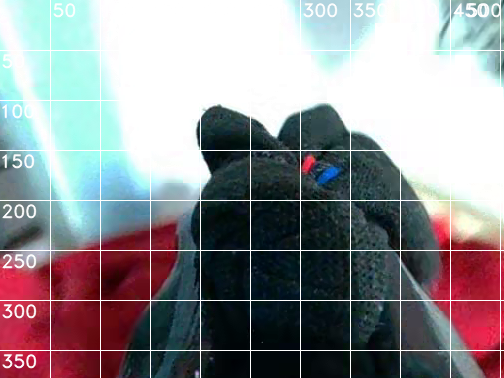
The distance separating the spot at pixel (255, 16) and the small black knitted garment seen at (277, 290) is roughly 21.6 centimeters.
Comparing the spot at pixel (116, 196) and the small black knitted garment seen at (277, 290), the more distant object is the spot at pixel (116, 196).
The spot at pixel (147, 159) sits 23.3 centimeters from the camera.
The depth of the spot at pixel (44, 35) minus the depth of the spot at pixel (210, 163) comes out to 12.3 centimeters.
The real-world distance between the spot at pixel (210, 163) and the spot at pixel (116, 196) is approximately 18.2 centimeters.
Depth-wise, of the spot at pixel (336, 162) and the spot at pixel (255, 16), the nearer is the spot at pixel (336, 162).
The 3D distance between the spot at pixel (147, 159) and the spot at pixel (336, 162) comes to 16.7 centimeters.
